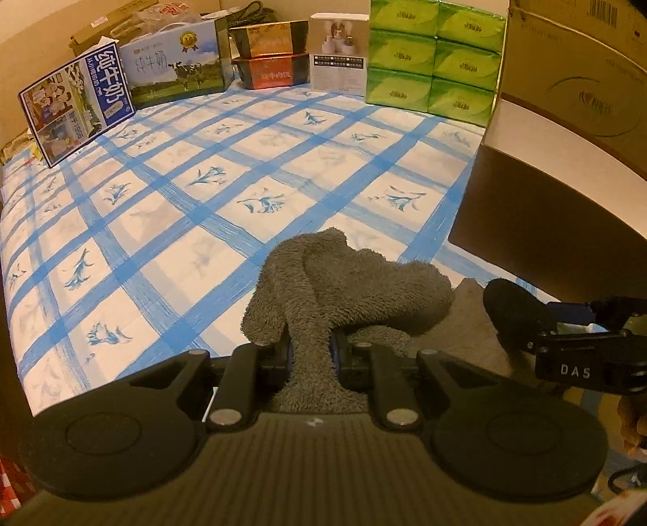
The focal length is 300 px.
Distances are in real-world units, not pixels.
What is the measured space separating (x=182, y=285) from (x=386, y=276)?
19.1cm

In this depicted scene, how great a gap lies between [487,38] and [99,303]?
72.2cm

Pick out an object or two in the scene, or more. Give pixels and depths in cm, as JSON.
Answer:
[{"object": "grey towel", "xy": [324, 291], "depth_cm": 16.2}]

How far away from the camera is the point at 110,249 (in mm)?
305

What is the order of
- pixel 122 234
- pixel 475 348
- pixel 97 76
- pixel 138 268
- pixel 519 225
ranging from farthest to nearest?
pixel 97 76
pixel 122 234
pixel 138 268
pixel 519 225
pixel 475 348

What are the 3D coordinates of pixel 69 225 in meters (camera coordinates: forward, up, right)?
(0.343, 0.049, -0.371)

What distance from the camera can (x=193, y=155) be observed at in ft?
1.430

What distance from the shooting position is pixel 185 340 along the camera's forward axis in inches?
9.19

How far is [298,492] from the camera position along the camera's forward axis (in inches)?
1.57

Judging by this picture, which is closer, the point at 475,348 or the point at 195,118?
the point at 475,348

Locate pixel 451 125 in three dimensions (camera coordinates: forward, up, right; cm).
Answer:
(49.3, 25.0, 26.0)

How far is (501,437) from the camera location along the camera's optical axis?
46mm

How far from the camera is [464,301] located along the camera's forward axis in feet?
0.768

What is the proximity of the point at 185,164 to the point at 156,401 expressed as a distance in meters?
0.432

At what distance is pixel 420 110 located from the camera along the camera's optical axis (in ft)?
1.748

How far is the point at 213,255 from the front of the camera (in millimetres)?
295

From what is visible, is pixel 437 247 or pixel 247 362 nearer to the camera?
pixel 247 362

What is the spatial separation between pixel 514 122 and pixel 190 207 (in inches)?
18.86
